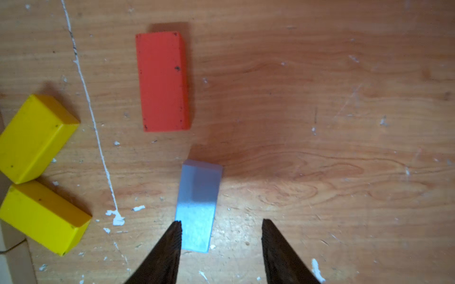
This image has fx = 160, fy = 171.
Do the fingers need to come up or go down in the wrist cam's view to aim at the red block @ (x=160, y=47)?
up
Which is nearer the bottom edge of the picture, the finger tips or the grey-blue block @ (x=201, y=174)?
The finger tips.
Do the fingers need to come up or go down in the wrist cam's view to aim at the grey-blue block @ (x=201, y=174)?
up
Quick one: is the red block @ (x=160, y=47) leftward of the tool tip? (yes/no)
Yes.
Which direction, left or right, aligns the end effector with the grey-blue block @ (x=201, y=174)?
left
